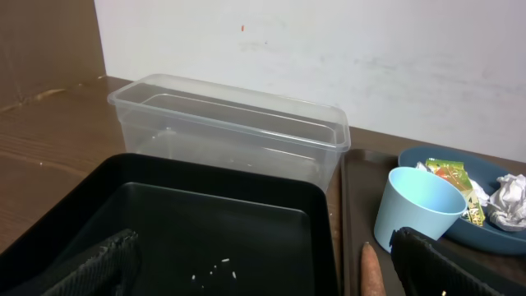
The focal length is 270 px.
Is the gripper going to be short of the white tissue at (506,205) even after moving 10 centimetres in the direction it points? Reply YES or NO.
YES
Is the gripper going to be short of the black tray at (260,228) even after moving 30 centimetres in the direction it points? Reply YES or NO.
NO
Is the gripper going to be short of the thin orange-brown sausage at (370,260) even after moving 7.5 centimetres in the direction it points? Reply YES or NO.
YES
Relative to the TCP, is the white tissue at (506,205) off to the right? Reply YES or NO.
YES
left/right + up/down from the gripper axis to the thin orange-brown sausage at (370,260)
109 millimetres right, then 151 millimetres down
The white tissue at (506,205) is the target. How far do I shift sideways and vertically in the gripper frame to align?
325 millimetres right, then 153 millimetres down
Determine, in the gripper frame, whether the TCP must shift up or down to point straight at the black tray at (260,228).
down
